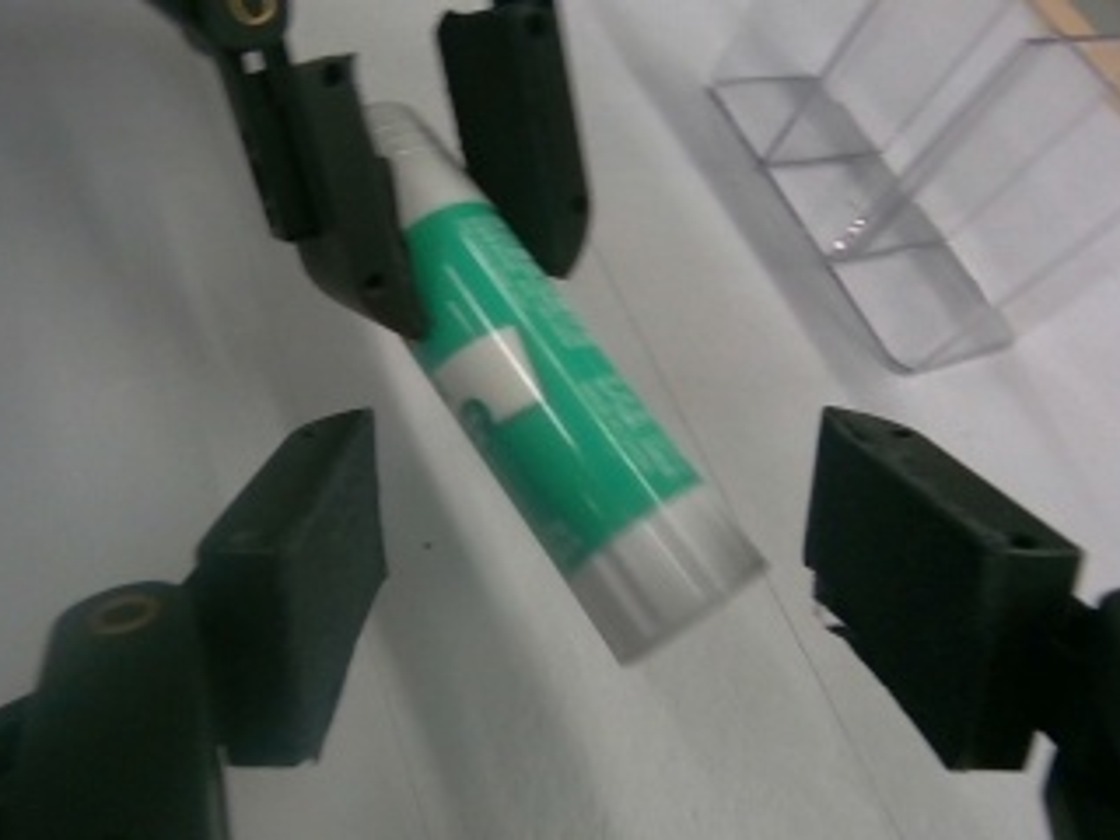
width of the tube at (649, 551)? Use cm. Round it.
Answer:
about 2 cm
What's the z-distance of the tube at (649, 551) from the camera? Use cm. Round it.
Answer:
about 10 cm
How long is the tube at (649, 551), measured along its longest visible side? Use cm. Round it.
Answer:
about 7 cm
